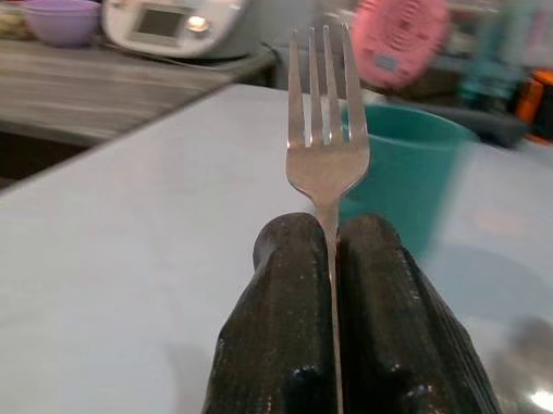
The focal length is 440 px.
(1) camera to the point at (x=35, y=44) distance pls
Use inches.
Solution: 35.5 inches.
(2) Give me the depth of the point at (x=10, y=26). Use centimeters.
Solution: 92.1 centimeters.
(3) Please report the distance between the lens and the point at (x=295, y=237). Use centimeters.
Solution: 8.1 centimeters.
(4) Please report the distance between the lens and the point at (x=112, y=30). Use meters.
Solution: 0.863 meters.
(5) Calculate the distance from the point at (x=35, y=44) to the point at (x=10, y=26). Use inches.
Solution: 2.9 inches.
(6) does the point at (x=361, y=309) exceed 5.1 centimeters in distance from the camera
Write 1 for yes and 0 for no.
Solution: 1
